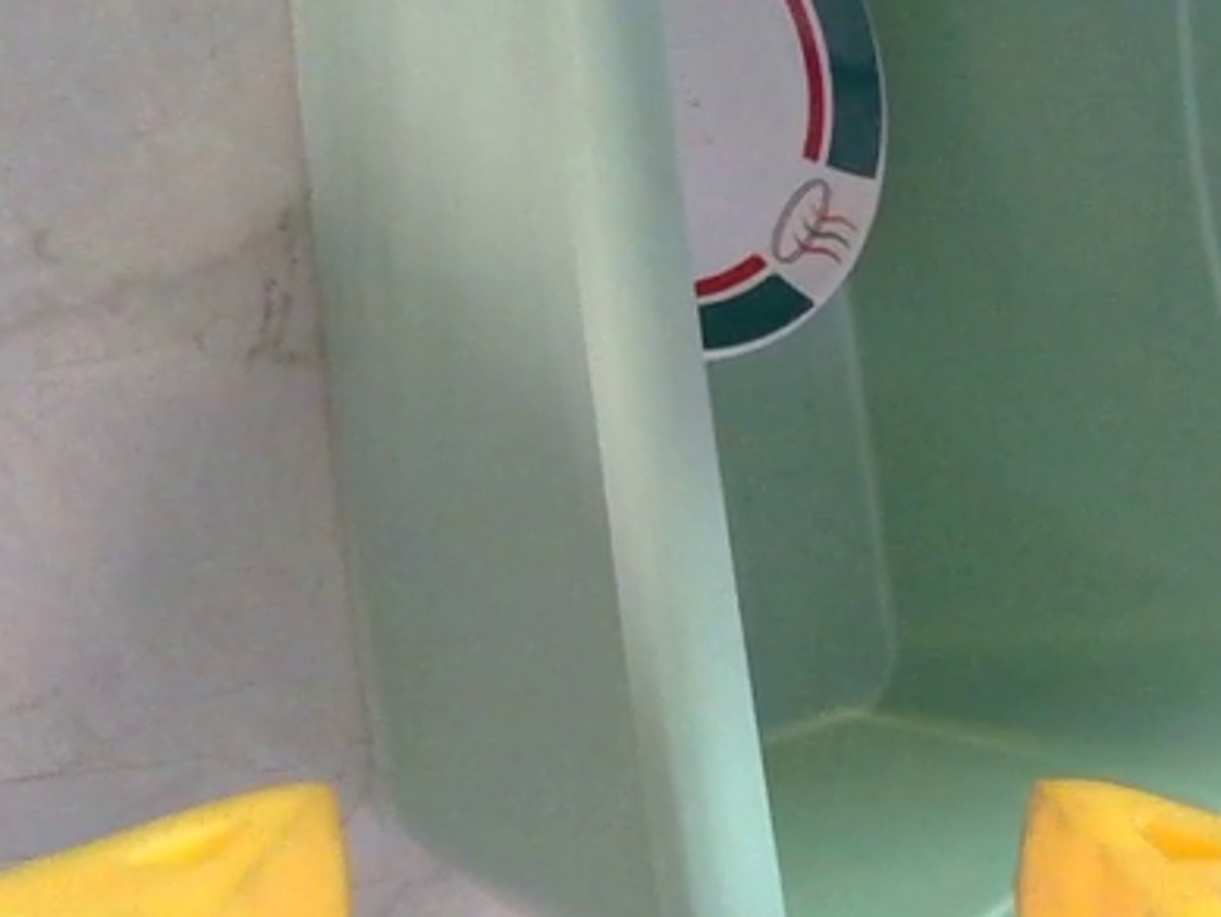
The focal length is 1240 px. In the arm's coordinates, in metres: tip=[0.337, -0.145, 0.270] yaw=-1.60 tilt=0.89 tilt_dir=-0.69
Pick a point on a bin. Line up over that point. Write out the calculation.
Bin: at (736, 642)
Where the gripper would land: (38, 709)
Offset right in the picture: about 0.056 m
Offset up in the picture: about 0.016 m
Picture right, in the arm's axes = (cos(yaw), sin(yaw)) = (cos(-1.60), sin(-1.60)) = (-0.029, -1.000)
Picture up, in the arm's axes = (-sin(yaw), cos(yaw)) = (1.000, -0.029)
Move = offset right * picture right + offset up * picture up = 0.056 * (-0.029, -1.000) + 0.016 * (1.000, -0.029) = (0.014, -0.056) m
Goal = tip + move = (0.337, -0.145) + (0.014, -0.056) = (0.351, -0.201) m
Distance to move = sqrt(0.014^2 + (-0.056)^2) = 0.058 m
Lined up already (within 0.02 m)? 0.058 >= 0.02, so no
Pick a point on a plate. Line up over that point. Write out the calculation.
Plate: at (776, 95)
Where the gripper would land: (38, 709)
Offset right in the picture: about 0.195 m
Offset up in the picture: about 0.190 m
Picture right, in the arm's axes = (cos(yaw), sin(yaw)) = (cos(-1.60), sin(-1.60)) = (-0.029, -1.000)
Picture up, in the arm's axes = (-sin(yaw), cos(yaw)) = (1.000, -0.029)
Move = offset right * picture right + offset up * picture up = 0.195 * (-0.029, -1.000) + 0.190 * (1.000, -0.029) = (0.184, -0.201) m
Goal = tip + move = (0.337, -0.145) + (0.184, -0.201) = (0.521, -0.346) m
Distance to move = sqrt(0.184^2 + (-0.201)^2) = 0.273 m
Lined up already (within 0.02 m)? 0.273 >= 0.02, so no
